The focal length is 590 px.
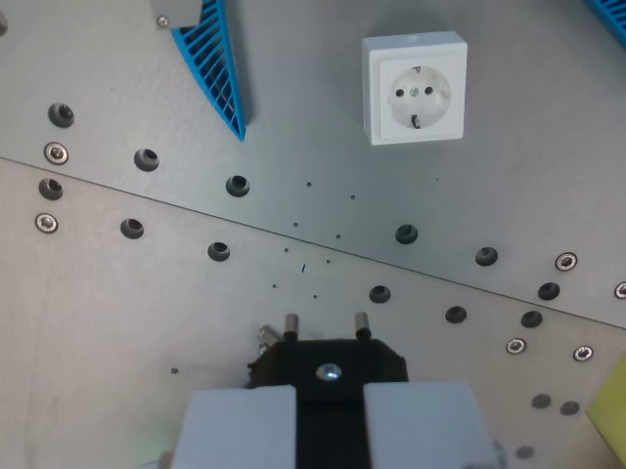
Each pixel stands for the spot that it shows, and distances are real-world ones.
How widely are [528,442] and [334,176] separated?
1.122ft

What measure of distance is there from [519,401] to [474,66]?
0.319 metres

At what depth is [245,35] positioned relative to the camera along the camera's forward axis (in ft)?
1.341

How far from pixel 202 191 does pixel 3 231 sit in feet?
0.549

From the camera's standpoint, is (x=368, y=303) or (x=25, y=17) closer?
(x=25, y=17)

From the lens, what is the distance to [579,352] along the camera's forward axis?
53.5 centimetres

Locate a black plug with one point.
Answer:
(331, 363)

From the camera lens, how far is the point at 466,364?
541 millimetres

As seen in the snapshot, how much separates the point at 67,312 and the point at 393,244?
0.938 feet

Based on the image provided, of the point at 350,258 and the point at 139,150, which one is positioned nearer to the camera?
the point at 139,150

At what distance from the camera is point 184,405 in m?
0.563

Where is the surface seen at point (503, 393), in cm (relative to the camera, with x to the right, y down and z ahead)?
(17.5, 14.4, 55.7)

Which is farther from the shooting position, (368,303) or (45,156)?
(368,303)

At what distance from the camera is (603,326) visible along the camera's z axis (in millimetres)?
523

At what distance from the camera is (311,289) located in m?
0.504

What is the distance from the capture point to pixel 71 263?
19.43 inches

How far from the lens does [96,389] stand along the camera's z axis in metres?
0.555

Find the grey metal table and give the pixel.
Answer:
[509, 195]

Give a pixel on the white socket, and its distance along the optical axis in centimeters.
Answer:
[415,88], 39.2 centimeters

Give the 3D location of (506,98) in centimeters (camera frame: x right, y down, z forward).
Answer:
(13.7, -10.2, 42.9)
